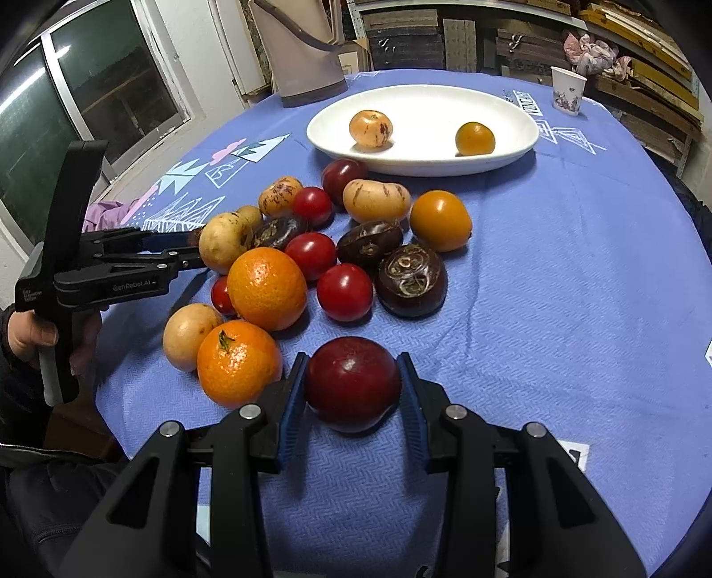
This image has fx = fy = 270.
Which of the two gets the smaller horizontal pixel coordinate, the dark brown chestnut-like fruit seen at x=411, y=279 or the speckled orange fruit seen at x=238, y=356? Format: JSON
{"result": "the speckled orange fruit"}
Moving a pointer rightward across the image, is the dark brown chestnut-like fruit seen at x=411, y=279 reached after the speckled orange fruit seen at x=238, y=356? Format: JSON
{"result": "yes"}
